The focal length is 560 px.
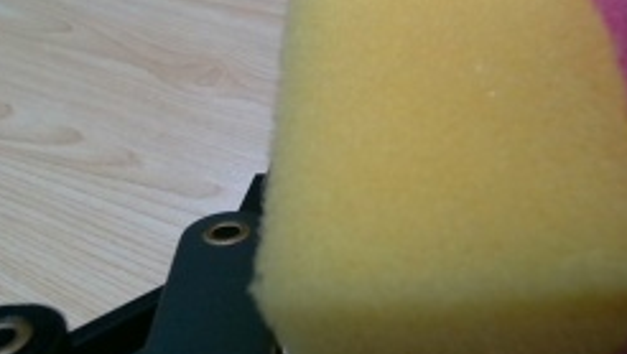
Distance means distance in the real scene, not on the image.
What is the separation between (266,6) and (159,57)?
0.223 feet

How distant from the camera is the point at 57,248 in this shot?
25.4 centimetres

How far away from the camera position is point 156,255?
24.4cm

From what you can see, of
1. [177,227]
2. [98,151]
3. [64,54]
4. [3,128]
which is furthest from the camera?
[64,54]

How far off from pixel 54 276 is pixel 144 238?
38 millimetres

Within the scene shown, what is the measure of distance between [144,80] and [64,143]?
0.051 meters

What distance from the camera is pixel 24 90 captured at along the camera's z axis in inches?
12.49

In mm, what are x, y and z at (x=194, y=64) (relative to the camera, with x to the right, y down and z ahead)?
(-63, -61, 307)

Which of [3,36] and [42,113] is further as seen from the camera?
[3,36]

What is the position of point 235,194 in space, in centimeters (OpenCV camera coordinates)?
(-3.3, 0.7, 25.4)

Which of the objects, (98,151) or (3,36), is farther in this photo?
(3,36)

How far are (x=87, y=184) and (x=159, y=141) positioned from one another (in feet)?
0.121

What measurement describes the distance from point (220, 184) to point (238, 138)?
26 mm

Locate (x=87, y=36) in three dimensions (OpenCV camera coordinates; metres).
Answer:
(-0.131, -0.083, 0.336)

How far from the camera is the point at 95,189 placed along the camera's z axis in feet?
0.884

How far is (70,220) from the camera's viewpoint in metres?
0.262

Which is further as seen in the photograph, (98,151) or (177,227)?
(98,151)

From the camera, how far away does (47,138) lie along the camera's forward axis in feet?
0.962

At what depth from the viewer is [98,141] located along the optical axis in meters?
0.287

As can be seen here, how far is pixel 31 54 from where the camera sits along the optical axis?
335 millimetres

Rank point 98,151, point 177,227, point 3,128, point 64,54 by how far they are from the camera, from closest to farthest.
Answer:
point 177,227 < point 98,151 < point 3,128 < point 64,54

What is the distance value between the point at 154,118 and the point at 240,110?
0.044 m

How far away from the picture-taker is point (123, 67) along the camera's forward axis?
31.5 cm
